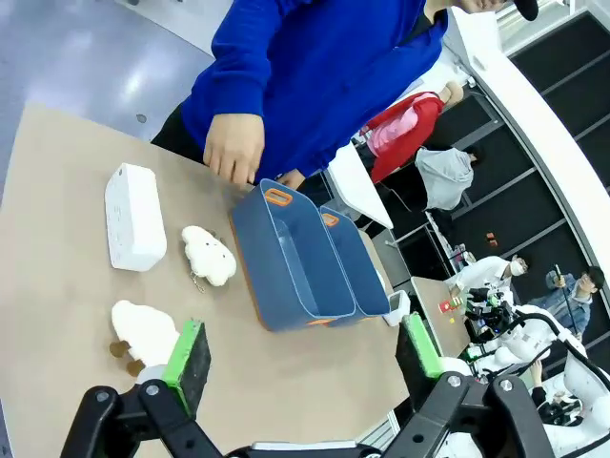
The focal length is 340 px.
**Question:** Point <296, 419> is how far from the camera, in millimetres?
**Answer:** 523 mm

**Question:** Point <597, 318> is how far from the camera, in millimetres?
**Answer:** 2940 mm

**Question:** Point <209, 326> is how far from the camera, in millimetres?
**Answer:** 486 mm

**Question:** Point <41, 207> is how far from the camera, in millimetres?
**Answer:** 339 mm

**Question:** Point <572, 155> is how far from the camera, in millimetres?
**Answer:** 3375 mm

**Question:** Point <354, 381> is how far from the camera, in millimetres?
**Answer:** 717 mm

